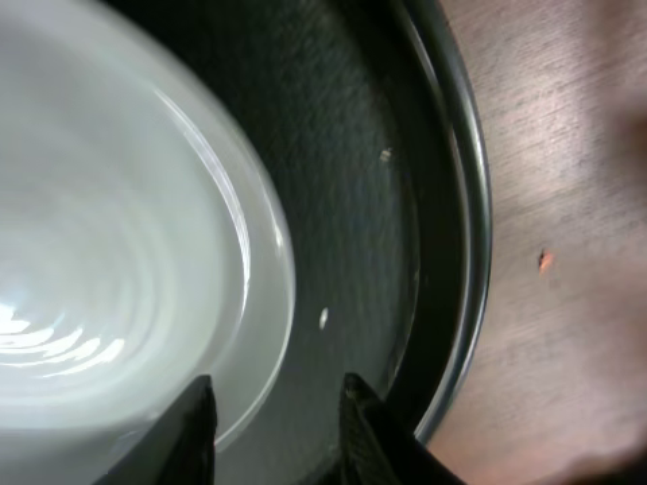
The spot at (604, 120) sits 16 centimeters from the camera.
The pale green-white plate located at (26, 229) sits 12 centimeters from the camera.
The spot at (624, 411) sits 25 centimeters from the camera.
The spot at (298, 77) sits 12 centimeters from the camera.
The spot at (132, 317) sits 15 centimeters from the camera.
